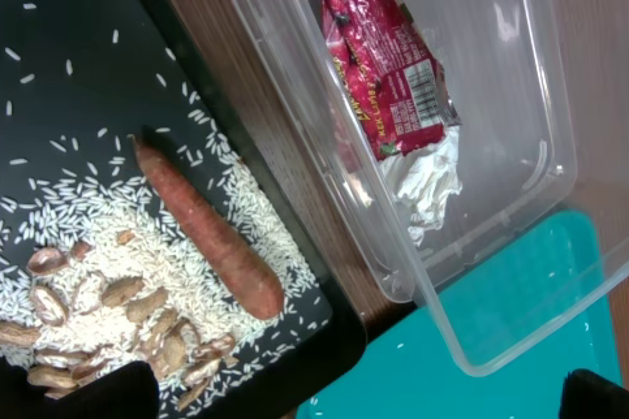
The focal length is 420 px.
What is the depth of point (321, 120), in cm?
24.9
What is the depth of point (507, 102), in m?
0.306
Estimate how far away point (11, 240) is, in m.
0.214
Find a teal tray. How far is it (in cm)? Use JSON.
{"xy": [406, 414], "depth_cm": 37.5}
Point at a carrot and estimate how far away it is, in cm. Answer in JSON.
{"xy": [242, 268], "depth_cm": 24.4}
